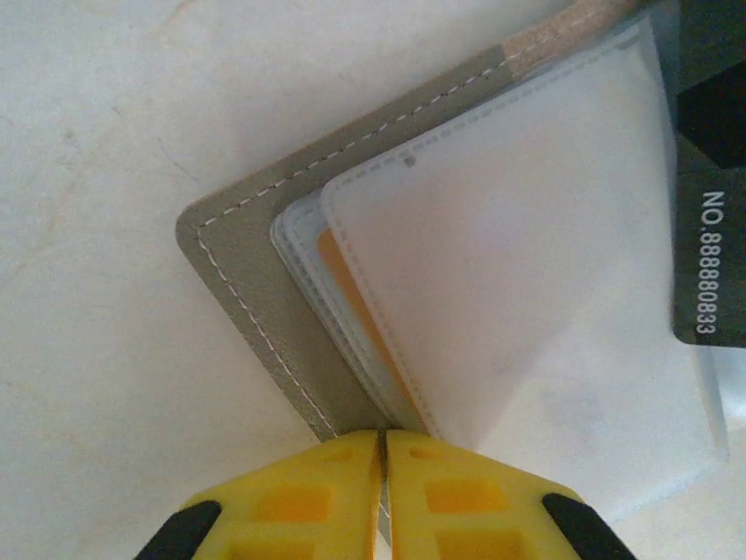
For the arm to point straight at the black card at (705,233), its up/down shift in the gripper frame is 4.3 cm up.
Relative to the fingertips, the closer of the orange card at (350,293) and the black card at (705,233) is the orange card.
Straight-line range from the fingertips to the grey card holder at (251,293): 4.2 cm.
